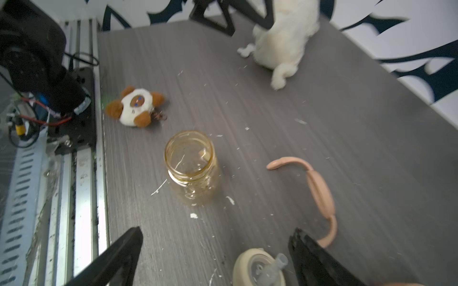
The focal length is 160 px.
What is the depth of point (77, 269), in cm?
20.3
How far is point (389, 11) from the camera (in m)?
0.424
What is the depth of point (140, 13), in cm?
50.5
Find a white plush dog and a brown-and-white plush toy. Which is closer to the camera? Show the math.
White plush dog: at (277, 49), depth ≈ 32.8 cm
Brown-and-white plush toy: at (132, 109), depth ≈ 27.9 cm
Depths: 27.9 < 32.8
Closer to the camera: brown-and-white plush toy
